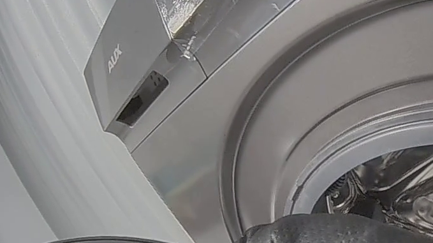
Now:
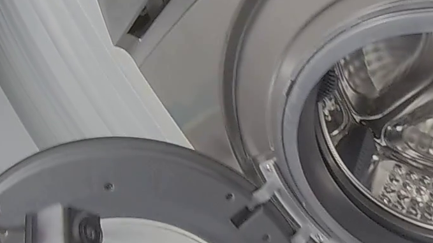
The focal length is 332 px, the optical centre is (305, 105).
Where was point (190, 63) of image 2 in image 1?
[186, 157]
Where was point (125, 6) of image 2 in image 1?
[114, 92]
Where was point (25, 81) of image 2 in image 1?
[22, 137]
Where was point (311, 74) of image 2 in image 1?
[320, 180]
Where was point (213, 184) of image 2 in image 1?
out of view
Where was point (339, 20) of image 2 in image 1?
[349, 123]
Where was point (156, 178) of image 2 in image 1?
out of view
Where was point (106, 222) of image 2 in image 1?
out of view
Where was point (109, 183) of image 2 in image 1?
out of view
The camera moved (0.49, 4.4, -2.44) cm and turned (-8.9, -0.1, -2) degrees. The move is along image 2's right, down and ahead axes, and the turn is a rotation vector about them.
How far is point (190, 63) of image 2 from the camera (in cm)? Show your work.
Match in image 1: (186, 157)
Lens distortion: too large to triangulate
Estimated depth ≈ 34.9 cm
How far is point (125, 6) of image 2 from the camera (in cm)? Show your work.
Match in image 1: (114, 92)
Lens distortion: too large to triangulate
Estimated depth ≈ 34.5 cm
